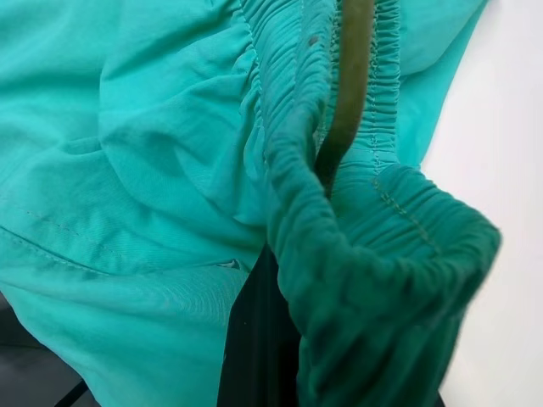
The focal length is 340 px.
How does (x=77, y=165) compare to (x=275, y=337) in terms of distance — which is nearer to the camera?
(x=275, y=337)

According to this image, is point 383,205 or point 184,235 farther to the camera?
point 184,235

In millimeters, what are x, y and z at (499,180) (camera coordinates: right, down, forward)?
(122, -12, 173)

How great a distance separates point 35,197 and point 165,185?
0.045m

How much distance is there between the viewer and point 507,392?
175mm

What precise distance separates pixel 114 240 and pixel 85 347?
0.036 metres

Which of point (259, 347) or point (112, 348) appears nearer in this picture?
point (259, 347)

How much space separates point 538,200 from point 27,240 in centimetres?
23.5

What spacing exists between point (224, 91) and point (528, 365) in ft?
0.687

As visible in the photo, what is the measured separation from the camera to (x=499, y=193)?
17.3 centimetres

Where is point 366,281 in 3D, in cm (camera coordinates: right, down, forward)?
(2.0, 1.5, 6.6)

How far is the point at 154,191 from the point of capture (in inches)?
4.11

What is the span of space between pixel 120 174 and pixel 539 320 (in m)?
0.220

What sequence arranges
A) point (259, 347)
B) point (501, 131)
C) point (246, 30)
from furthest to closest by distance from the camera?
point (501, 131) → point (246, 30) → point (259, 347)

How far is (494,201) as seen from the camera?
0.173m

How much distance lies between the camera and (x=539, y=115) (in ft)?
0.582

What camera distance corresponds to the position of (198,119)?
9.8cm

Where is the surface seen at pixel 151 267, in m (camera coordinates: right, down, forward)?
(-0.037, 0.021, 0.108)

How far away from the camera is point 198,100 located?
3.85 inches

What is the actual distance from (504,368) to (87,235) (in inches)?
8.34

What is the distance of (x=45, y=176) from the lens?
4.29 inches

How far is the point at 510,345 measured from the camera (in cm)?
17.8

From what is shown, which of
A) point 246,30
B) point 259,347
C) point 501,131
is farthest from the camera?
point 501,131
